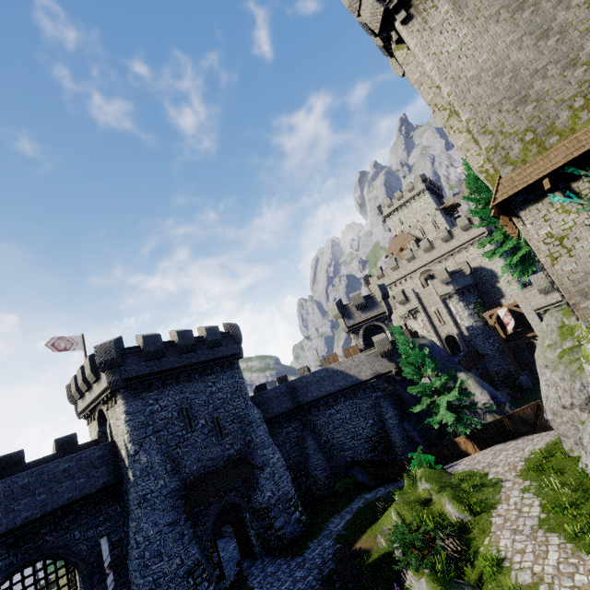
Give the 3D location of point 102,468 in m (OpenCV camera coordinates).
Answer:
(-12.71, 11.49, 19.50)

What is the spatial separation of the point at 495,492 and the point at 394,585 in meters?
6.32

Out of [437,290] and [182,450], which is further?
[437,290]

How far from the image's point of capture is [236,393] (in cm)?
2539

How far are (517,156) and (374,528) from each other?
2152 centimetres

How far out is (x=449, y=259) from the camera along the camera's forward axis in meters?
45.4

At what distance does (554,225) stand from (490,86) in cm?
602

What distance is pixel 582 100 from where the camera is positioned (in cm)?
990

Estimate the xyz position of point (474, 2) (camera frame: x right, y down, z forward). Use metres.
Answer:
(7.18, -11.73, 11.82)

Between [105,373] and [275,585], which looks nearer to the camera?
[275,585]

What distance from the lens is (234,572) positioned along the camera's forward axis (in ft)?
65.6

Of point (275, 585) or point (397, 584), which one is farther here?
point (275, 585)

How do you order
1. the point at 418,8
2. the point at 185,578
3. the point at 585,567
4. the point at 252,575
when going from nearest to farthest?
1. the point at 585,567
2. the point at 418,8
3. the point at 185,578
4. the point at 252,575

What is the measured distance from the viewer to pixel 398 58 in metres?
15.0

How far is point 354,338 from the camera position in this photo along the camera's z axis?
34.6m

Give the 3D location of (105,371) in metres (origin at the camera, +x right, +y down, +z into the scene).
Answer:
(-12.57, 5.05, 19.58)

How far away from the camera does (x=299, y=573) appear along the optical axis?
17.1 meters

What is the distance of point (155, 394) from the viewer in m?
21.1

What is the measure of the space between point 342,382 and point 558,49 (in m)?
26.2

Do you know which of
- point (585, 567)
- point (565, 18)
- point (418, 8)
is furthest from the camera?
point (418, 8)

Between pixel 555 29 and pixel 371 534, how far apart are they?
25.6 m

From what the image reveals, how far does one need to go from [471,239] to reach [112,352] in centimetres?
4611

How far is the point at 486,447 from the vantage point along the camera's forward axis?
20.7m
